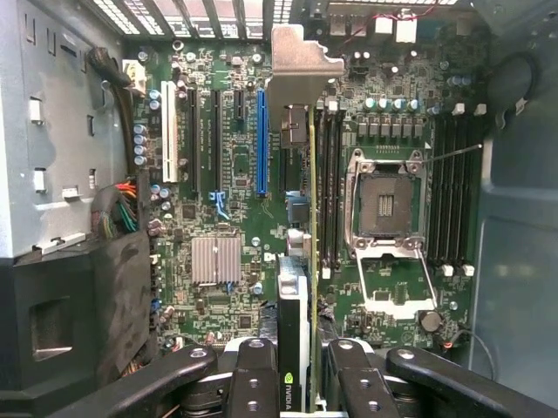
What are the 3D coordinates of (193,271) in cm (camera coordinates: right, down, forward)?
(-7.8, 5.4, 31.5)

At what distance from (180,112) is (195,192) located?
0.238 ft

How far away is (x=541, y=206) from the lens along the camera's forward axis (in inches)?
10.00

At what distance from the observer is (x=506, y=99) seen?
289 mm

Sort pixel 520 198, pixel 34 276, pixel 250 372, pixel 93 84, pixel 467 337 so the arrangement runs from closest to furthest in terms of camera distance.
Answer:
1. pixel 250 372
2. pixel 34 276
3. pixel 93 84
4. pixel 520 198
5. pixel 467 337

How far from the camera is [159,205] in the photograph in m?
0.313

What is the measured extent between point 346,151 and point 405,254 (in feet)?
0.362

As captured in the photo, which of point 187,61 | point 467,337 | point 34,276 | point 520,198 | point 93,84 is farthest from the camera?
point 467,337

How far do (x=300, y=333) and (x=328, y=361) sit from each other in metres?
0.022

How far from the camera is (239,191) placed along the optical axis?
1.037 feet

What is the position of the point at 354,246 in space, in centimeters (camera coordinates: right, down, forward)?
(7.1, 3.1, 31.9)

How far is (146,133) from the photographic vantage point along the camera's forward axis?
30.6 cm

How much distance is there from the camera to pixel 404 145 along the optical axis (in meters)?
0.317

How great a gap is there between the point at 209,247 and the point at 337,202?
125 mm

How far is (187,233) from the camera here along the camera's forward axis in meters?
0.318

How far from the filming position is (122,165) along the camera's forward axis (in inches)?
11.85

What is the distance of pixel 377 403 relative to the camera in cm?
7.5

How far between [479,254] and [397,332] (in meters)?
0.109

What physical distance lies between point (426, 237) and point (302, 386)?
24.7 cm

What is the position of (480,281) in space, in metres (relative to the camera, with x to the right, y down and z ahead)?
(0.193, 0.066, 0.324)

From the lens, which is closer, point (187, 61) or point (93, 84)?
point (93, 84)

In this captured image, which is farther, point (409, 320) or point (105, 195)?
point (409, 320)

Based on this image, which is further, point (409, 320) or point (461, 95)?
point (409, 320)
